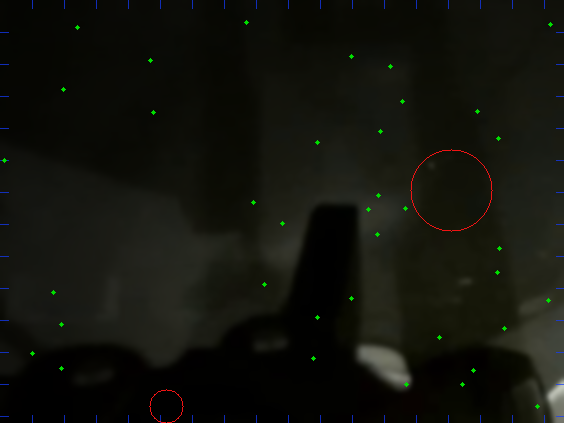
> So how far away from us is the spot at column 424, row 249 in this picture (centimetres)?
20.4
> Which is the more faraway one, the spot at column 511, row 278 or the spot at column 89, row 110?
spot at column 511, row 278
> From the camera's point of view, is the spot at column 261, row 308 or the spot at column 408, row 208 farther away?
spot at column 261, row 308
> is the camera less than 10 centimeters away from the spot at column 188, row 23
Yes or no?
no
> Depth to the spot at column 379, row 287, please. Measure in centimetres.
21.6
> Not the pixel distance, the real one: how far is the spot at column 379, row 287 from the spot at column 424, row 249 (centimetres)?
1.7
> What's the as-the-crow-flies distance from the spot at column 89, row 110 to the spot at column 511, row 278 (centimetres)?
10.4
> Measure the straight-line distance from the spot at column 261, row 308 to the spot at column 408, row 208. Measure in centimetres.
4.6
